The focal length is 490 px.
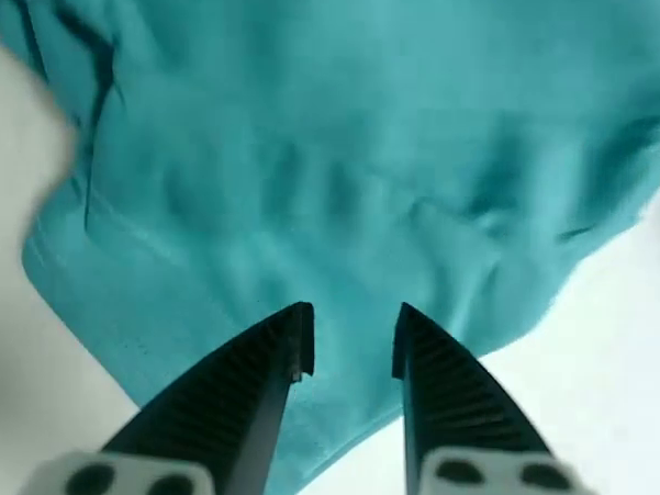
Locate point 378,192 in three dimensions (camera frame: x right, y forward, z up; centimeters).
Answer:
(1.5, 15.8, 1.8)

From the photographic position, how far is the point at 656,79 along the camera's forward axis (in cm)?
15.8

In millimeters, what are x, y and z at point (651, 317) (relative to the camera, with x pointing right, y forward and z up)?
(115, 175, -25)

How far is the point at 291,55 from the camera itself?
0.489ft

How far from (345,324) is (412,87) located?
0.080 m

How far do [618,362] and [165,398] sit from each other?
0.159 metres

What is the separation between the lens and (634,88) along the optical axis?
0.159 m

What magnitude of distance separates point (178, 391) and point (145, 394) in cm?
7.6

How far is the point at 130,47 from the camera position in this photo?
0.147 meters

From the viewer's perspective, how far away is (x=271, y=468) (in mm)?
175

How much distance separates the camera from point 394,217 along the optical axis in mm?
160

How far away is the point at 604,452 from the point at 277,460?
0.122 m

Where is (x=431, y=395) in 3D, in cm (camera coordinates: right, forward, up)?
(1.9, 9.5, -2.9)

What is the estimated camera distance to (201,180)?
0.154 metres

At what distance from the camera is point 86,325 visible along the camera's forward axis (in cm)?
15.9

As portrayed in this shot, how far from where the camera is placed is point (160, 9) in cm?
14.5

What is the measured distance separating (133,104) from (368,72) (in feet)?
0.234
